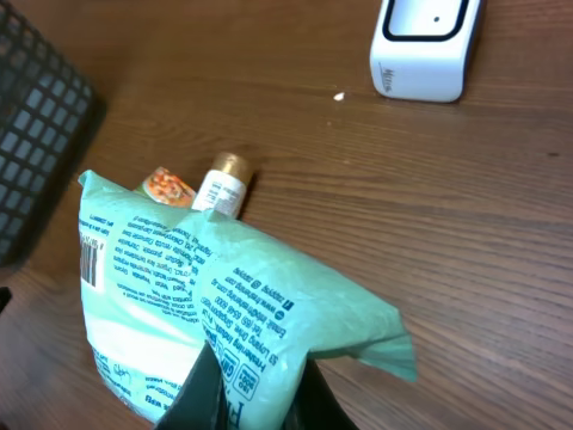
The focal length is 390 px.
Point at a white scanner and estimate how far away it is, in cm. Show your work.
Pixel: (424, 36)
Endpoints: (372, 43), (471, 52)
Span in the image = sqrt((471 - 372)**2 + (52 - 43)**2) = 99 px
True span ~ 9.0 cm
Depth = focal length * true span / span in the image = 390 * 9.0 / 99 = 35.5 cm
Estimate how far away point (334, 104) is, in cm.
45.8
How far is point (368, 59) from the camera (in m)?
0.460
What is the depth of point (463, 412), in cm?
29.5
